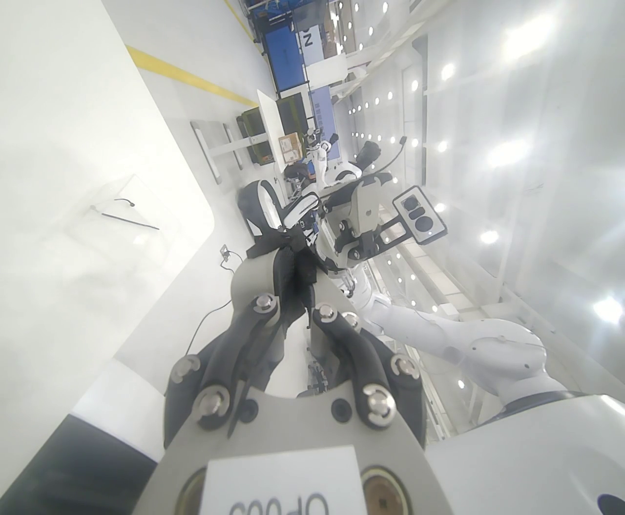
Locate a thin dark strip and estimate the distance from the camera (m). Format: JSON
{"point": [131, 221], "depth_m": 0.31}
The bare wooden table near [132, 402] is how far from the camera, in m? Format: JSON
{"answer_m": null}
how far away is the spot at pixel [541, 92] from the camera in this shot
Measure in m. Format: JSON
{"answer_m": 2.74}
